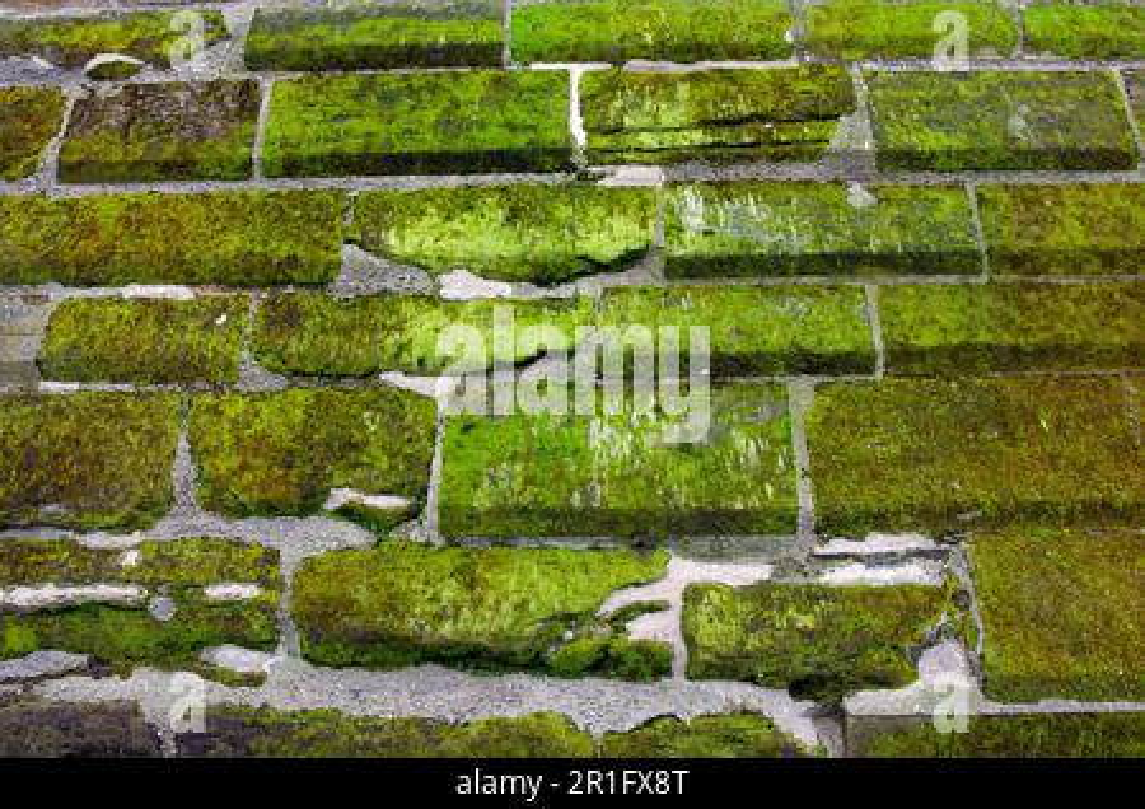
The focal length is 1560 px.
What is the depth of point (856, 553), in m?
1.874
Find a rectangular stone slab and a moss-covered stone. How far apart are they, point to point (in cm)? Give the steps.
Rectangular stone slab: at (1001, 120), depth: about 206.1 cm
Moss-covered stone: at (377, 736), depth: about 183.0 cm
Offset in the image plane: about 110.3 cm
Depth offset = 206.1 - 183.0 = 23.1 cm
Distance = sqrt(offset in the image plane^2 + depth offset^2) = sqrt(110.3^2 + 23.1^2) = 112.7 cm
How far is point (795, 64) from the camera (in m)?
2.105
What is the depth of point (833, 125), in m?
2.059
